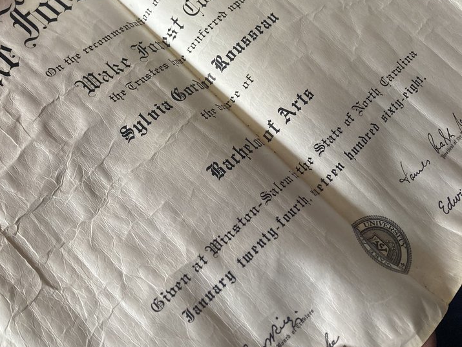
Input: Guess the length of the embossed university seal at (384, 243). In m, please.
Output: Approx. 0.044 m
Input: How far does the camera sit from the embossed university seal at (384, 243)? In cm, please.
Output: Approx. 49.6 cm
